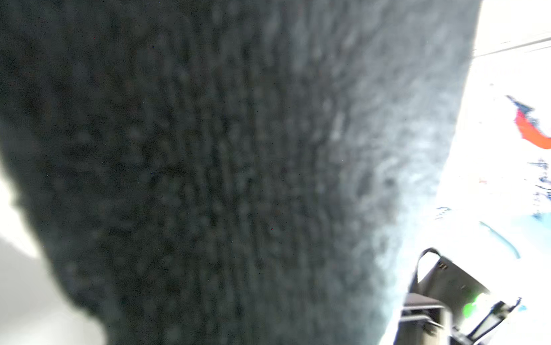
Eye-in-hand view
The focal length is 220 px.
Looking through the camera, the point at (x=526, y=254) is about 50.1 centimetres away.
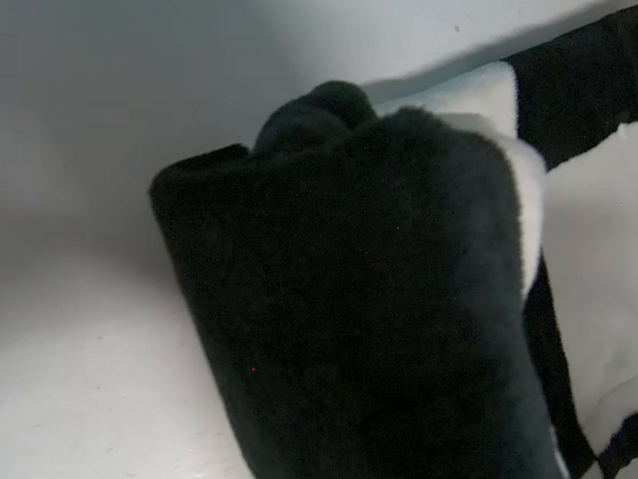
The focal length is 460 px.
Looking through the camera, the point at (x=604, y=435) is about 30.7 centimetres away.
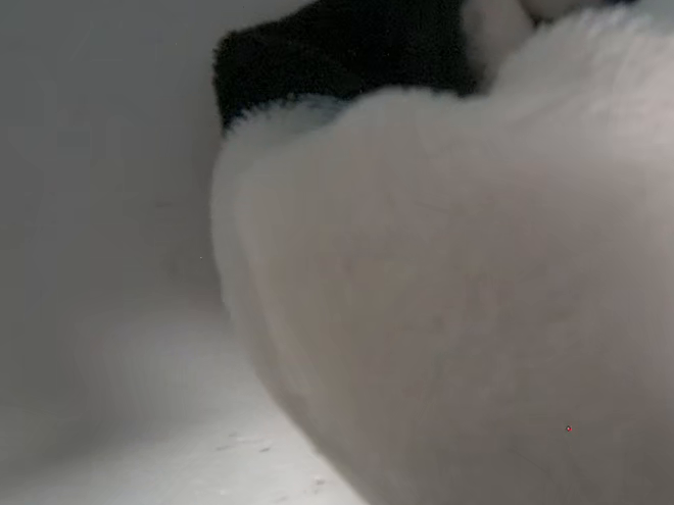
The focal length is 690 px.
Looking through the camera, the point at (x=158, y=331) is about 13.8 centimetres away.
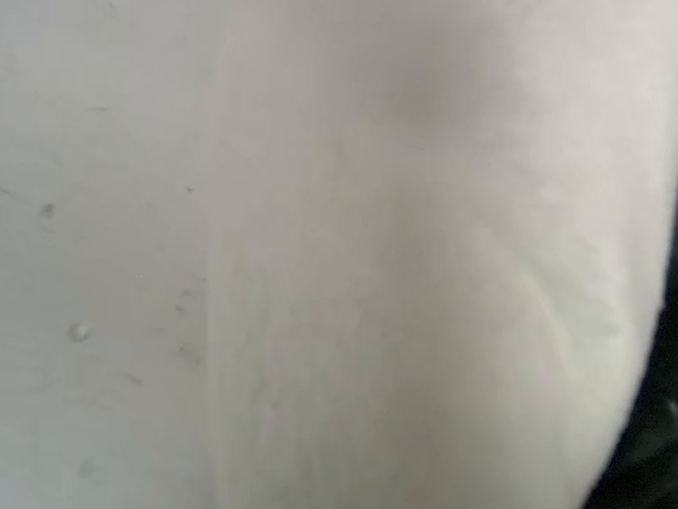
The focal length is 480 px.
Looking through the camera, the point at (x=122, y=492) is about 10.2 centimetres away.
